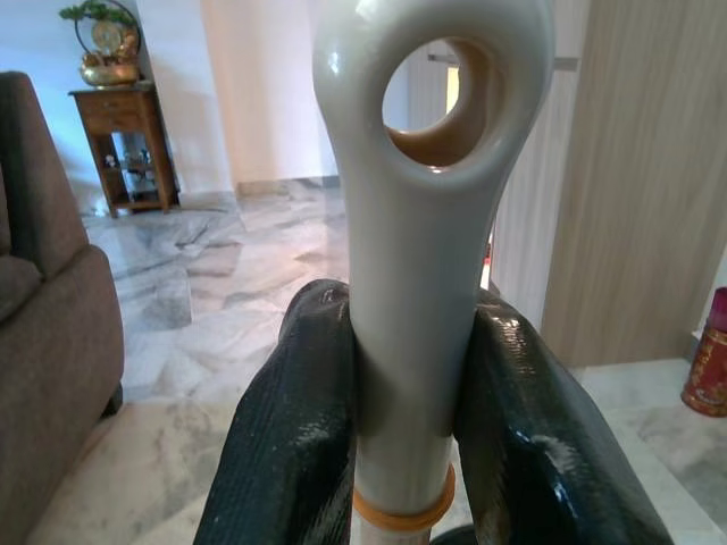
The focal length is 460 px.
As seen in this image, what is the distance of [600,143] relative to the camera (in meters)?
0.970

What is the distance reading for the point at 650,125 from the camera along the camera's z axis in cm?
96.3

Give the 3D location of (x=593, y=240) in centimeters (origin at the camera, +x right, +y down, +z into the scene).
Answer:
(52.4, -6.8, 107.1)

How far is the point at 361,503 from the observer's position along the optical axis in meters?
0.088

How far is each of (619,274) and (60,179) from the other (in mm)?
1262

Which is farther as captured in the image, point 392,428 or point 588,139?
point 588,139

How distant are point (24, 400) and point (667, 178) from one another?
1.343m

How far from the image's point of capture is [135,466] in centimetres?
98.4

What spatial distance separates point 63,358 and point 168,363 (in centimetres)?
43.7

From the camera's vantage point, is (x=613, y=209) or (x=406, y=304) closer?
(x=406, y=304)

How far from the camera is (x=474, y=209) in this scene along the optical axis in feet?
0.209

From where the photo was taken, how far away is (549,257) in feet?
3.591

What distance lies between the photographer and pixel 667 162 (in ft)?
3.292

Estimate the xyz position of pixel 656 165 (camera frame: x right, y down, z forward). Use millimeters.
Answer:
(628, -227, 1003)

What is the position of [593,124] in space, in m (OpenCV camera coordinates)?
(0.466, -0.299, 0.951)

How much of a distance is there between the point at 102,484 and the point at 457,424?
110.8cm

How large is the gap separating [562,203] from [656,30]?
36.5cm

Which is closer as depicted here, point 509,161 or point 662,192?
point 509,161

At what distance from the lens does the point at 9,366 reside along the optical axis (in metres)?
0.772

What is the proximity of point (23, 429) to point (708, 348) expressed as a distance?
1373mm

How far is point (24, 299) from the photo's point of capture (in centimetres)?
81.9
